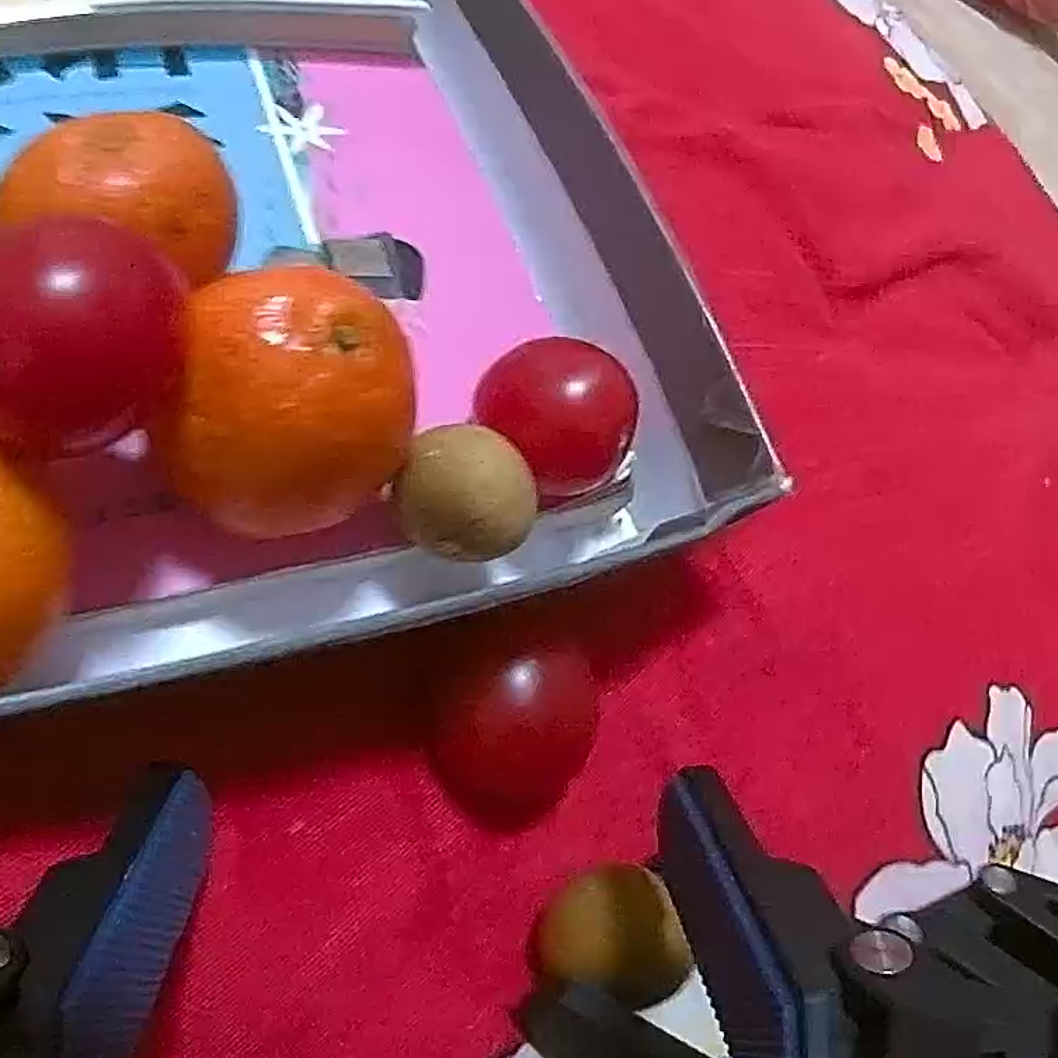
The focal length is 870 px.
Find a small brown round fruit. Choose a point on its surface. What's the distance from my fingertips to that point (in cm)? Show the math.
Where the fingertips would meet: at (443, 781), depth ≈ 13.1 cm
Small brown round fruit: at (465, 490), depth ≈ 13.5 cm
Ahead = object depth − fingertip depth = 13.5 − 13.1 = 0.4 cm
Right of the fingertips ≈ 0.3 cm
Down from the fingertips ≈ -4.5 cm
Total distance = √(ahead² + right² + down²) = √(0.4² + 0.3² + (-4.5)²) = 4.5 cm
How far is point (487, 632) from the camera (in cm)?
14.0
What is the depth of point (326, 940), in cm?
12.5
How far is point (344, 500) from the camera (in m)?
0.125
